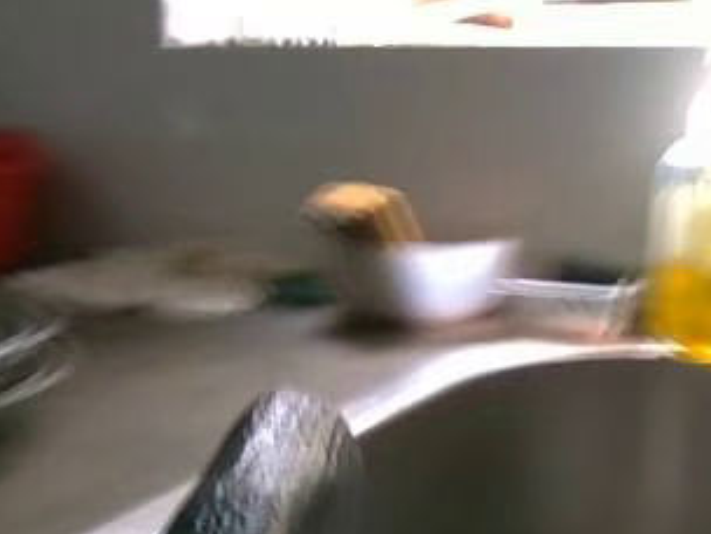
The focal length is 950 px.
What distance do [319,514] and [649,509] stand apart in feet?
1.72

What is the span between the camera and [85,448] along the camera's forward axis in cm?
41.3

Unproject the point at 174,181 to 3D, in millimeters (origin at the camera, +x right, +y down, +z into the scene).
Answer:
(-154, -72, 864)

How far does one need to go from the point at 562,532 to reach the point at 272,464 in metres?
0.50

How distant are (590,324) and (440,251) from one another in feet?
0.34

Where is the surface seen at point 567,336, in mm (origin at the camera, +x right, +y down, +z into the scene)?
(132, 43, 583)

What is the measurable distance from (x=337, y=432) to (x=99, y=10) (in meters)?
0.85

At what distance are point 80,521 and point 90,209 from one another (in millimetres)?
613

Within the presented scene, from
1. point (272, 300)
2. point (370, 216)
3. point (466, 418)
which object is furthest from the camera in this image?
point (272, 300)

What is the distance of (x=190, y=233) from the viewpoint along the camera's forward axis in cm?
86.1

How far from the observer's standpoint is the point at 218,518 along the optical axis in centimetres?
7.1

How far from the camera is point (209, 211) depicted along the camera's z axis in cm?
84.8

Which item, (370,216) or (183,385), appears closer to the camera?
(183,385)

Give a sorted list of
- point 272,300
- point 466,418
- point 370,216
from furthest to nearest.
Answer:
1. point 272,300
2. point 370,216
3. point 466,418

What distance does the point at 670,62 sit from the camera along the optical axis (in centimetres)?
60.2

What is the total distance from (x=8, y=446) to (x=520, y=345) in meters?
0.29

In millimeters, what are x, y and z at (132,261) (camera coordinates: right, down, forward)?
(-182, -3, 827)

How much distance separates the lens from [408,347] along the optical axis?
22.39 inches

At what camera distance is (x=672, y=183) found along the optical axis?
0.57 meters

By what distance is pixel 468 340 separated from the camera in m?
0.58

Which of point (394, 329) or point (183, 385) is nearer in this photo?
point (183, 385)

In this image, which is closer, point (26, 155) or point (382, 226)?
point (382, 226)

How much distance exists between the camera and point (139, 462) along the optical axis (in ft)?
1.30
